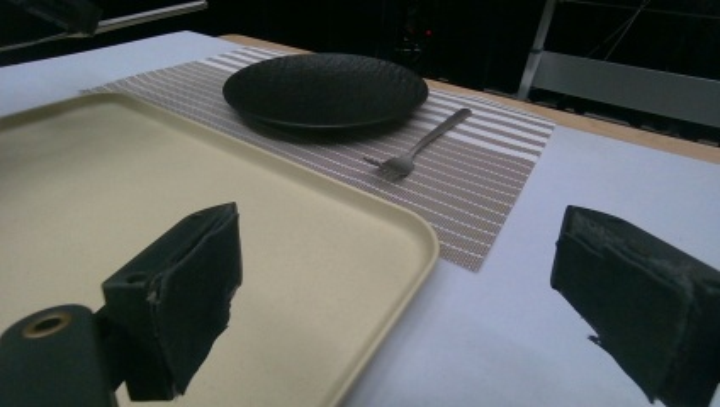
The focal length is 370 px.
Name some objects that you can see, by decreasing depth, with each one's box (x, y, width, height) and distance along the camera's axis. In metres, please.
1. black plate: [222, 54, 206, 77]; 0.399 m
2. silver fork: [363, 109, 109, 72]; 0.297 m
3. striped placemat: [85, 47, 469, 224]; 0.283 m
4. beige tray: [0, 95, 438, 312]; 0.210 m

